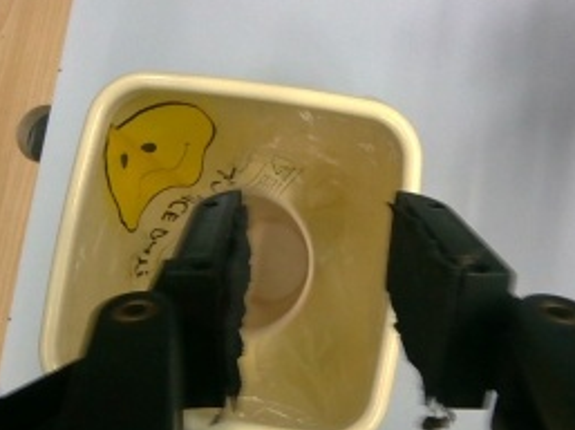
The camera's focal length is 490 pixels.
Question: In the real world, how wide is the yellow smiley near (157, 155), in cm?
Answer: Maybe 6 centimeters.

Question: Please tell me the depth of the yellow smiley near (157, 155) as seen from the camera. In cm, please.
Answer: 27 centimeters from the camera.

